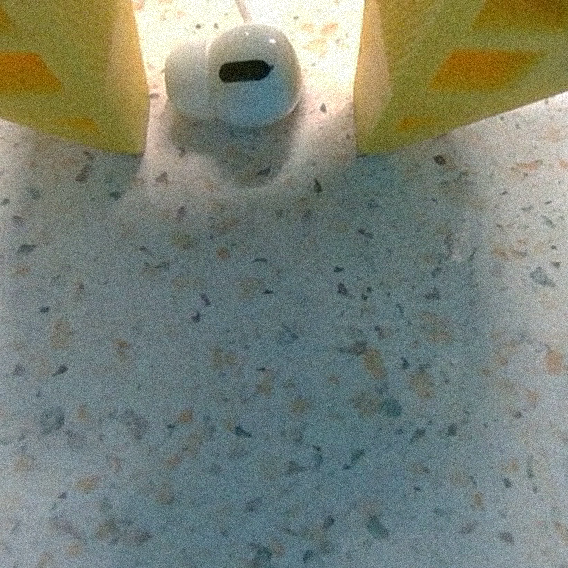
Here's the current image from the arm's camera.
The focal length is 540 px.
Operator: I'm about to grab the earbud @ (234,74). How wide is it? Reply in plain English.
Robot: Around 1.4 cm across.
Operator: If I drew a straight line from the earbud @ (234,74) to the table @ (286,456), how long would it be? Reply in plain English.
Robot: The distance is about 5.7 cm.
